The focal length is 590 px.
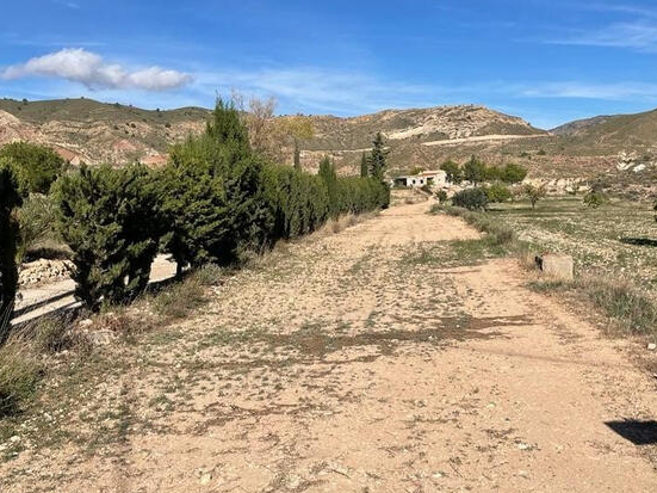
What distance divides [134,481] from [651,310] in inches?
315

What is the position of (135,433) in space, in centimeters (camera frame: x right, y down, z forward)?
(-172, 167, 531)

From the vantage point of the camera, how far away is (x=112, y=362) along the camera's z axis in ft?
24.8

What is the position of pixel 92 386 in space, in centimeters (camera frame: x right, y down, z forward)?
(-261, 155, 663)

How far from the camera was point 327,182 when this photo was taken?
36.2 m

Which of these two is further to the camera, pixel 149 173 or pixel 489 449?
pixel 149 173

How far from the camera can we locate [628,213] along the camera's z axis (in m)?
46.2

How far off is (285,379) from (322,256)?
568 inches

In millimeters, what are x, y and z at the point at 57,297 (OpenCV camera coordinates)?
(-5613, 1074, 12532)

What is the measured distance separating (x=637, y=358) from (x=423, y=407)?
3.11 metres

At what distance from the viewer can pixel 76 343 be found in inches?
316

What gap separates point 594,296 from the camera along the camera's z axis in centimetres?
1039

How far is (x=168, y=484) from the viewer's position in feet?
14.3

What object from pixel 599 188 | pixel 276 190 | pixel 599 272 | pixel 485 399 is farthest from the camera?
pixel 599 188

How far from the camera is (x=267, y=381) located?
6759 mm

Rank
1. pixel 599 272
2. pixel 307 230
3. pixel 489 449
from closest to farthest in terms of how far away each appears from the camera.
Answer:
pixel 489 449 < pixel 599 272 < pixel 307 230

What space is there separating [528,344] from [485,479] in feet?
13.7

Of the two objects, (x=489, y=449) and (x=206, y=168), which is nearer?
(x=489, y=449)

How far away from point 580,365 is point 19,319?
8.95m

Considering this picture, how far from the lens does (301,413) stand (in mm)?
5738

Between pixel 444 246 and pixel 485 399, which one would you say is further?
pixel 444 246

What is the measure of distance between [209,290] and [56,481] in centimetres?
858

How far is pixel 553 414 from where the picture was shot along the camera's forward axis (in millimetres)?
5521
